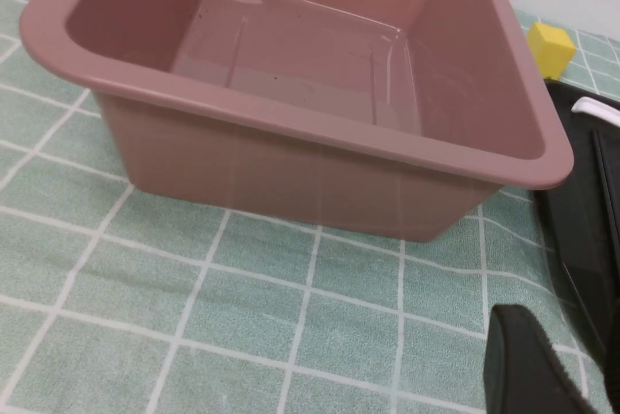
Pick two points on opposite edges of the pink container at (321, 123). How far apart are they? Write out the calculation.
Actual size ≈ 20.1 cm
Opposite edges: (105, 121), (560, 121)
Size in the image = 560 − 105 = 455 px
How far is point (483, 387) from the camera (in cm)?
23.7
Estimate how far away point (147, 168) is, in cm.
23.2
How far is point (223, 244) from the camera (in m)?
0.246
